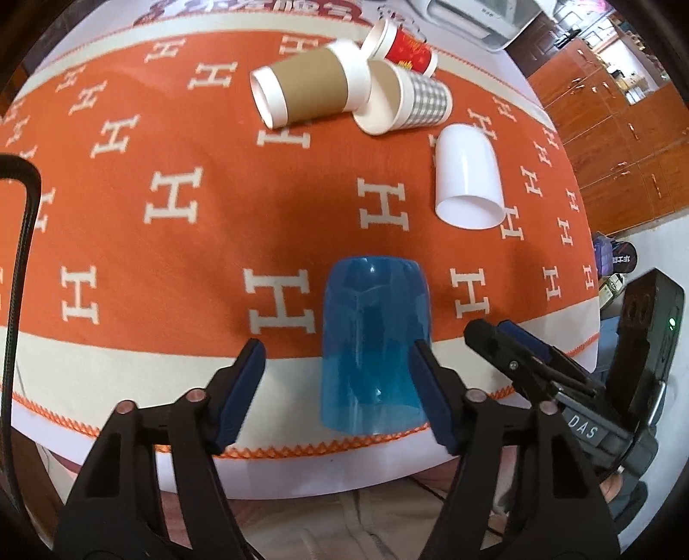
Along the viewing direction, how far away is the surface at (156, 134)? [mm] about 176 millimeters
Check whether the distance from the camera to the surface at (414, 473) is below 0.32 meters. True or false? true
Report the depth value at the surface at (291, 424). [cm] about 17.1 centimeters
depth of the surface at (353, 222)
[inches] about 8.4 inches
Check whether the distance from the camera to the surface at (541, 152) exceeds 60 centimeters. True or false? false
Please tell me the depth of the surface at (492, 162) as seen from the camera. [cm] about 20.5 centimeters
